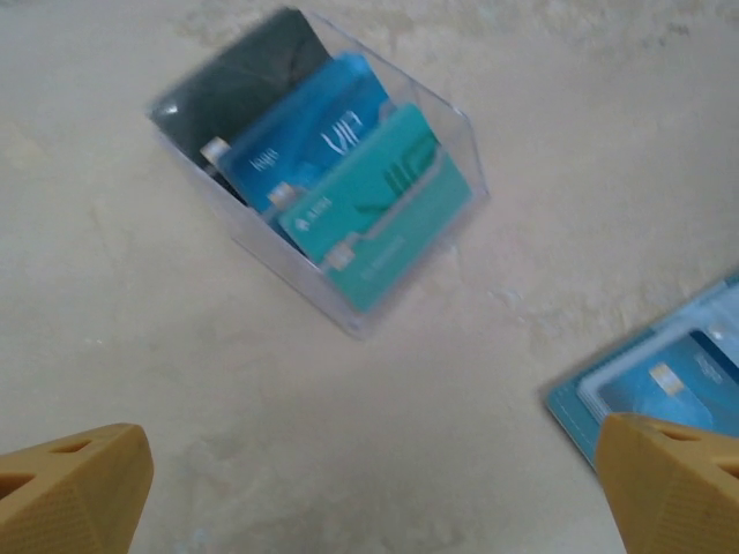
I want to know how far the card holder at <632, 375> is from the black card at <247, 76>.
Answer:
I get 8.2 inches.
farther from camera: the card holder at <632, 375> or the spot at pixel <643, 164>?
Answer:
The spot at pixel <643, 164>.
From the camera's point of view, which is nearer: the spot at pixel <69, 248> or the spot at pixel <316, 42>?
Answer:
That's the spot at pixel <316, 42>.
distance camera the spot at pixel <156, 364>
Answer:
Depth: 8.5 inches.
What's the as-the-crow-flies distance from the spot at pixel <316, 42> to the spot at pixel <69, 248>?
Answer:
Around 7.1 inches, point to point.
